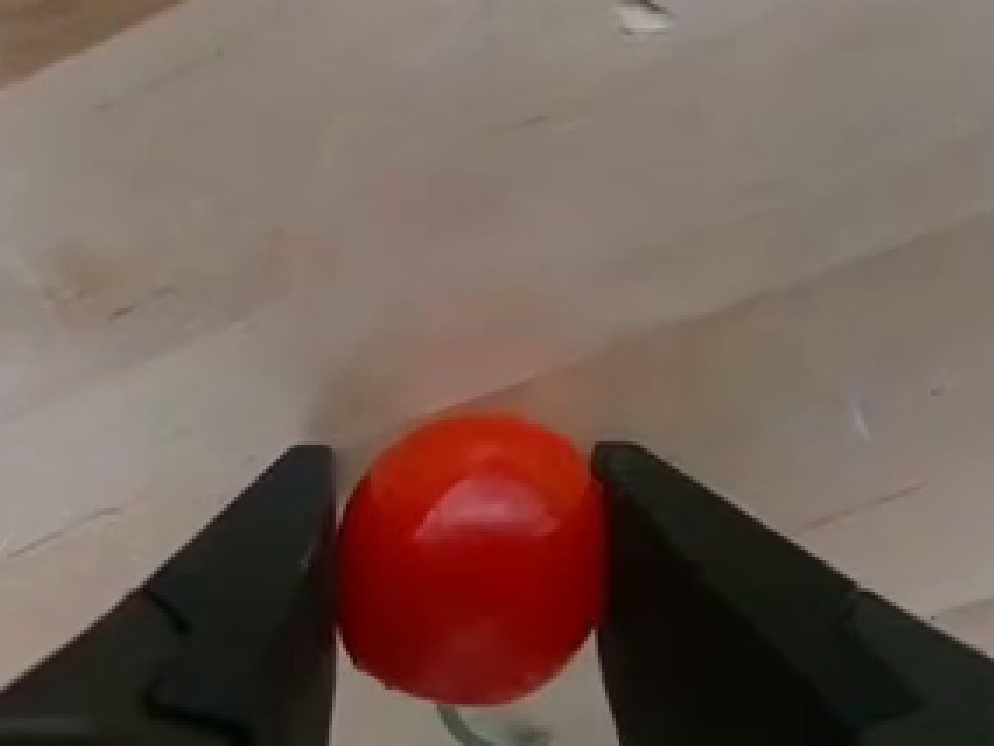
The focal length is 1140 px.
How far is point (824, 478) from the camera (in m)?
0.11
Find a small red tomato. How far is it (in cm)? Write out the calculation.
Position in the image: (477, 506)
Opposite edges: (472, 418), (472, 702)
Apparent span = 702 - 418 = 284 px
Actual span ≈ 2.4 cm
Depth = focal length * actual span / apparent span = 1140 * 2.4 / 284 = 9.6 cm
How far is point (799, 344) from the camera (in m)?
0.10
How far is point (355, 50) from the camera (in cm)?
8.7
